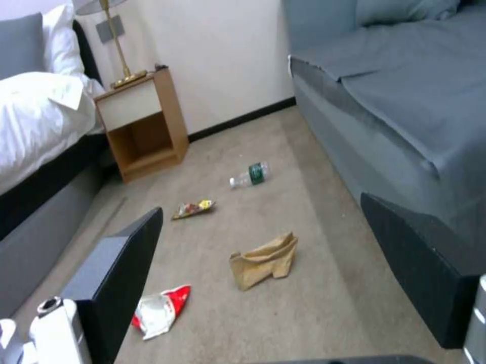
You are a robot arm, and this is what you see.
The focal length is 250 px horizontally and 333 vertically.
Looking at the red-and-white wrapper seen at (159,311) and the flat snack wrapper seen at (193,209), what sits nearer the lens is the red-and-white wrapper.
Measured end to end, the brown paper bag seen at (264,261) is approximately 17.3 centimeters.
